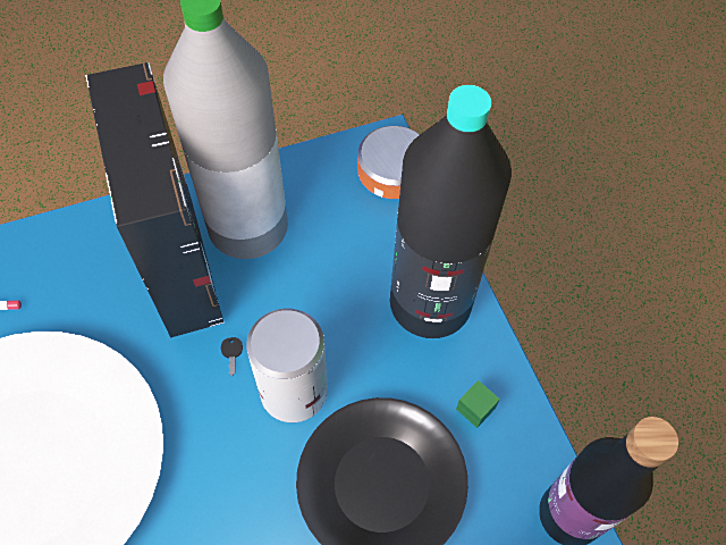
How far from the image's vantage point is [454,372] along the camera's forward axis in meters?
0.780

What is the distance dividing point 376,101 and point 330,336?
1349mm

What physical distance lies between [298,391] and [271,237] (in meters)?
0.208

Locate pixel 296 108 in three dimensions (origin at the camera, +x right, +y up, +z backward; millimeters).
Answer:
(-172, 427, -2026)

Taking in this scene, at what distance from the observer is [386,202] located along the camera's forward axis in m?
0.881

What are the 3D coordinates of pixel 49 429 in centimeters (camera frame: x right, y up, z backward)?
(-29.5, -14.8, -74.4)

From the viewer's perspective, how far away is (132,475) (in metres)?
0.714

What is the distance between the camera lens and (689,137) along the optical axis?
2001 mm

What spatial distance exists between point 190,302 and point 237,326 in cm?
7.2

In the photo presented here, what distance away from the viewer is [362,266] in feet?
2.756

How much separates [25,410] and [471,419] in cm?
42.7

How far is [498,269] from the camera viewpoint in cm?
179.7

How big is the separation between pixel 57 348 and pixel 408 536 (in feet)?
1.259

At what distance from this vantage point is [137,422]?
0.736 m

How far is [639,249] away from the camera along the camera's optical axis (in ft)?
6.004

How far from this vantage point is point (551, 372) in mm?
1672

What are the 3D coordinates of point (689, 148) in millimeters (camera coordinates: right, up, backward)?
(851, 324, -1984)
